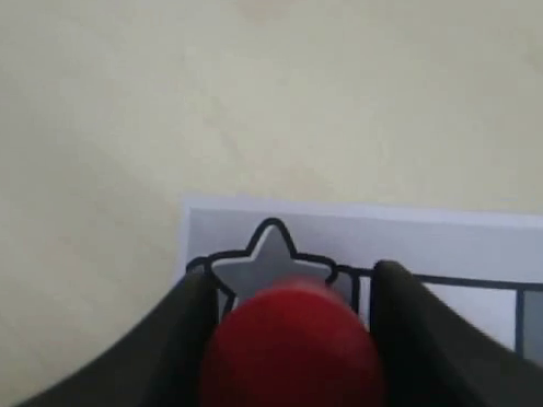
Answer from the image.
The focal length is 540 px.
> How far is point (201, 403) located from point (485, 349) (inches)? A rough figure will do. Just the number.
2
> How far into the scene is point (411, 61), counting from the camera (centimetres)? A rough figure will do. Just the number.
17
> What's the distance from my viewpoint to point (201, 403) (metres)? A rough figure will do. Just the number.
0.10
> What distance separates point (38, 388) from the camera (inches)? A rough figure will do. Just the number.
7
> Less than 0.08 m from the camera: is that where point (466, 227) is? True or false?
false
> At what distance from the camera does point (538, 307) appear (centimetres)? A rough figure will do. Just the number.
16
